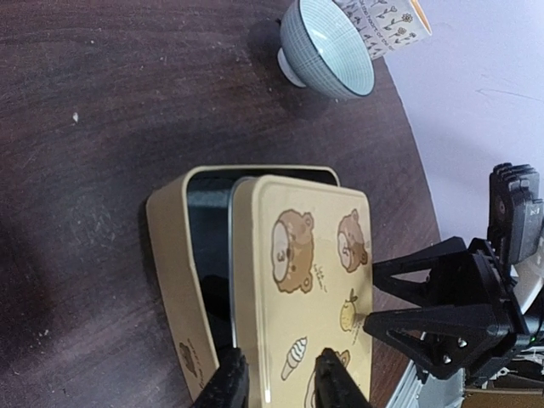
Query: If the camera image is displayed rotated a half-turn, which side, right or left, would the lid at (301,254) be on relative to the flowered mug at (389,25)?
Result: right
Query: Does nudging the lid at (301,254) on its left side, as the camera sees it, move it farther or closer, relative to the flowered mug at (389,25)?
Result: closer
Query: Sweeping upward from the bottom border of the picture, would the lid at (301,254) be reached after the flowered mug at (389,25)?
Result: no
Query: If something moved straight from the lens to each object at the same pace, which trip, to the flowered mug at (389,25) or the lid at (301,254), would be slower?
Result: the flowered mug
Query: If both were identical tools, which would look larger to this wrist camera, the lid at (301,254) or the flowered mug at (389,25)?
Result: the lid
Query: Turn the image a quarter turn counterclockwise. Which of the flowered mug at (389,25) or the lid at (301,254) would then be further right?
Result: the lid
